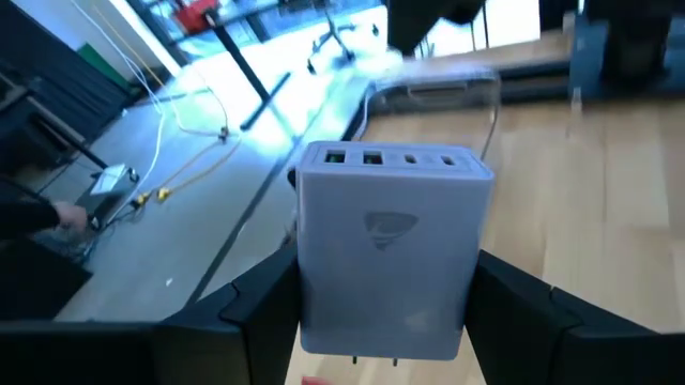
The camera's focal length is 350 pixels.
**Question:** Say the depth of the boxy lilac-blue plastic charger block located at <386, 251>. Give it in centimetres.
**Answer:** Roughly 8.6 cm

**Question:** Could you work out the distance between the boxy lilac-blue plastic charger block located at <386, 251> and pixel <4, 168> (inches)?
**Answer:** Roughly 142.8 in

